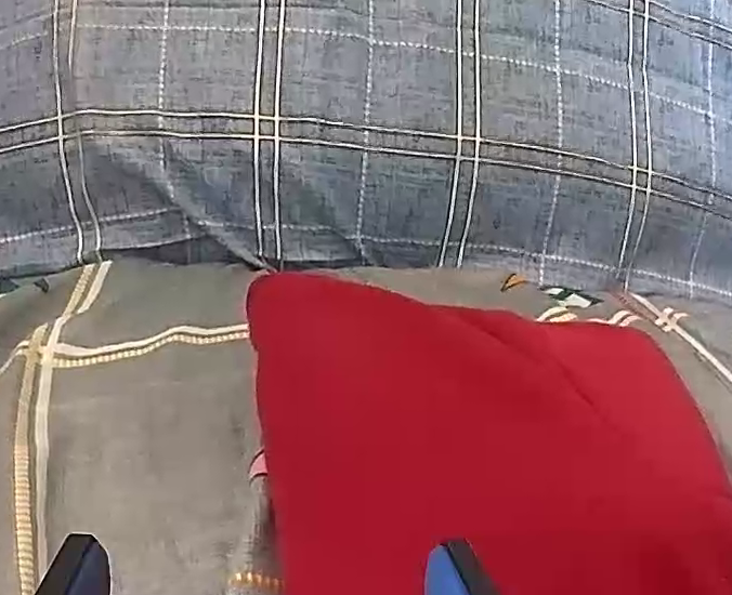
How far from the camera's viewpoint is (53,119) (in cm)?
44.3

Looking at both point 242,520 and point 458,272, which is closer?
point 242,520

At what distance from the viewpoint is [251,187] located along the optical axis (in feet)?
1.587

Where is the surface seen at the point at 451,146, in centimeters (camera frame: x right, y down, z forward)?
(6.7, -11.7, 50.2)

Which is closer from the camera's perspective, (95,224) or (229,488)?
(229,488)

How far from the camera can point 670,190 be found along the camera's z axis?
1.752 ft

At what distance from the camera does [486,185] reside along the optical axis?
0.514 m

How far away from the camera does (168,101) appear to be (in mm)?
460

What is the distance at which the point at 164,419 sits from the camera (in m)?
0.316

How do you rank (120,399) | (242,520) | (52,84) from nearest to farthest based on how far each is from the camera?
(242,520) < (120,399) < (52,84)

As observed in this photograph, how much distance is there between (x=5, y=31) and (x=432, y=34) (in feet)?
1.072

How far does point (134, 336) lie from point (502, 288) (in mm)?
276

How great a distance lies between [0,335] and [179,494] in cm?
17.8

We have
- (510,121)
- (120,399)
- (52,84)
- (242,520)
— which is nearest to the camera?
(242,520)

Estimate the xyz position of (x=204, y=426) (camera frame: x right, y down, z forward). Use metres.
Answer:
(-0.080, 0.063, 0.316)

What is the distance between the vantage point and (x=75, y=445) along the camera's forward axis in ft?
0.949

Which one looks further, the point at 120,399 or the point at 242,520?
the point at 120,399

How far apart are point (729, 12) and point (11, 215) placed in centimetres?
66.0

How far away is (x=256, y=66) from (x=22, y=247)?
0.747 feet

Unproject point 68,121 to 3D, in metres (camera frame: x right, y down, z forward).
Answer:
(-0.213, -0.137, 0.445)

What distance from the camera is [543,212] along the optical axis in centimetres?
52.8

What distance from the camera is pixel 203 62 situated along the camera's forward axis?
0.462 metres

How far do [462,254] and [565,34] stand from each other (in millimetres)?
210
